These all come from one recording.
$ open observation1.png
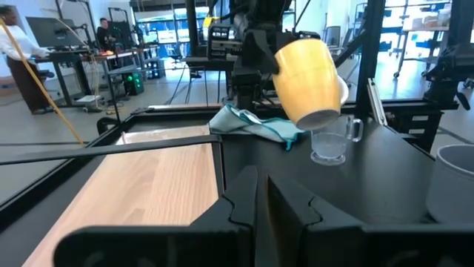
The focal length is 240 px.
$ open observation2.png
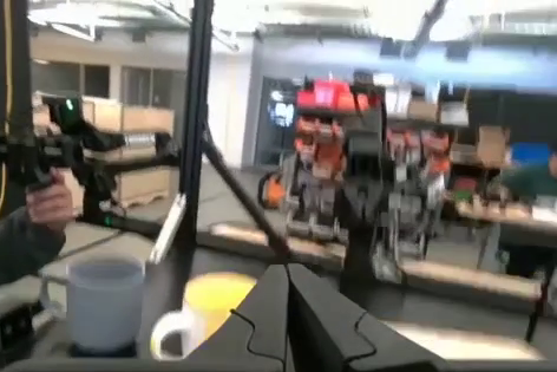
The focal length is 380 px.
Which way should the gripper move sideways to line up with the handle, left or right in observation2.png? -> left
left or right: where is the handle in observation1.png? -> right
